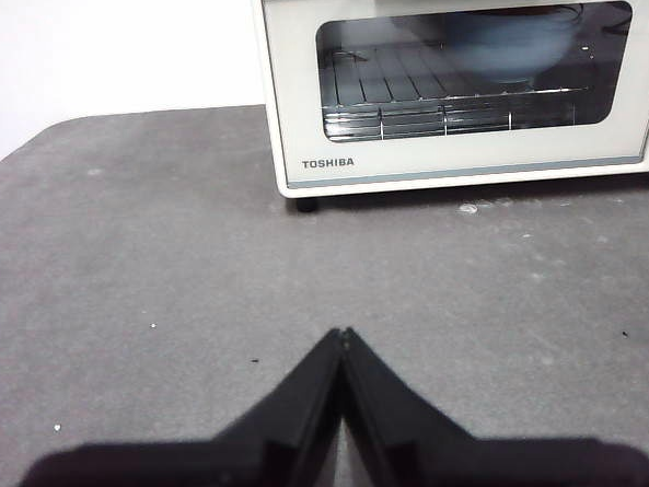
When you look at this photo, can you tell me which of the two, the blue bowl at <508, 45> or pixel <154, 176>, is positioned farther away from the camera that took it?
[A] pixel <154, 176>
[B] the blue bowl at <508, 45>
A
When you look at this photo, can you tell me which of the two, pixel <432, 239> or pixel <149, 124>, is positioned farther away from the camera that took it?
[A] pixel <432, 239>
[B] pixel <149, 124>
B
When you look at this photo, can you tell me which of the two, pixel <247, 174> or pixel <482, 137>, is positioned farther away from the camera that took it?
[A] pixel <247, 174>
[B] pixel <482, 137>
A
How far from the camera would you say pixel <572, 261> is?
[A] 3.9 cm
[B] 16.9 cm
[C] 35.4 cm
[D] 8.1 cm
C
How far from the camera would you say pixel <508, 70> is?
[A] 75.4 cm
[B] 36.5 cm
B
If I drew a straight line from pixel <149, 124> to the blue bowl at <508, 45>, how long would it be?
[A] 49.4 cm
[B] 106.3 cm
A
